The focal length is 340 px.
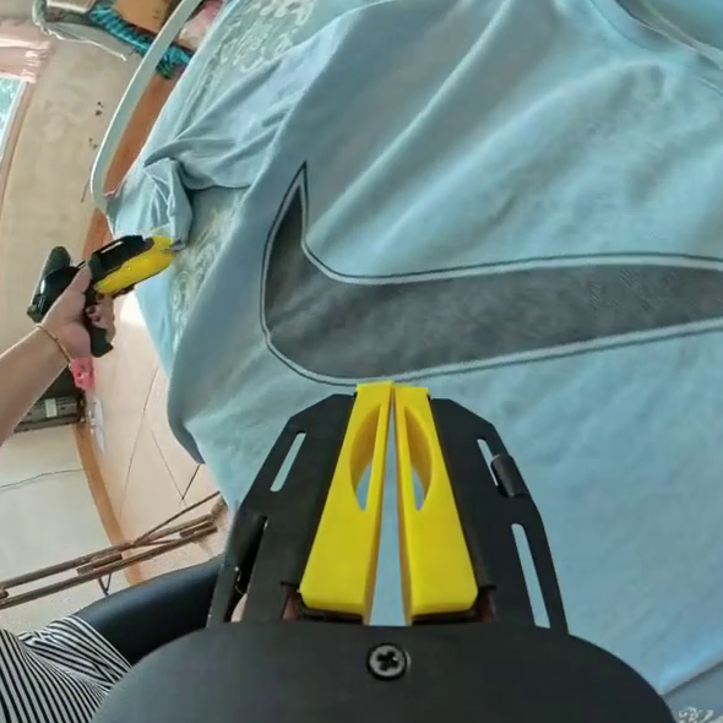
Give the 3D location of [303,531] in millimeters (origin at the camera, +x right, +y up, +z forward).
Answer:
(-13, -36, 69)

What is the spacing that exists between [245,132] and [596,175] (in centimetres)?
49.2

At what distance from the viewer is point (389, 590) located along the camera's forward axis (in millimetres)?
233

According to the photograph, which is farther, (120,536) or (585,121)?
(120,536)

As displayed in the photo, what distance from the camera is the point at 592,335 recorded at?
15.8cm

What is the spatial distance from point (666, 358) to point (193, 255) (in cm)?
61.8

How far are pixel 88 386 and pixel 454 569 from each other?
4.25 metres

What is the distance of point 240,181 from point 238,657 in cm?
54.1

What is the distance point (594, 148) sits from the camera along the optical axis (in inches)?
5.94

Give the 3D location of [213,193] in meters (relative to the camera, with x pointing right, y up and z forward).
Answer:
(-0.241, 0.274, 0.502)

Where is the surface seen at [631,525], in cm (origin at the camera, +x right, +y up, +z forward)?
(15.2, -8.9, 14.1)

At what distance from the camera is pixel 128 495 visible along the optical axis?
2517mm

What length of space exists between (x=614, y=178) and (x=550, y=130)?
0.05 m

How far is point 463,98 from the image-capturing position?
7.28 inches

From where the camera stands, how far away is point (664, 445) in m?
0.13

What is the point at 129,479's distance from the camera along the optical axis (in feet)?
8.03

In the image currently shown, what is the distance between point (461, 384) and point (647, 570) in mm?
167

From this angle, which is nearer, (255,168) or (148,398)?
(255,168)

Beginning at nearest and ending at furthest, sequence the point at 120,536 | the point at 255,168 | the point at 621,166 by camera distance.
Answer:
the point at 621,166 < the point at 255,168 < the point at 120,536

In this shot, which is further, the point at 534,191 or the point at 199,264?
the point at 199,264

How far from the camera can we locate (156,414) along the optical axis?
202.4cm

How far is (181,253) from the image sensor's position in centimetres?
55.0

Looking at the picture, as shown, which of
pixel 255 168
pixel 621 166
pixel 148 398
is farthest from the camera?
pixel 148 398
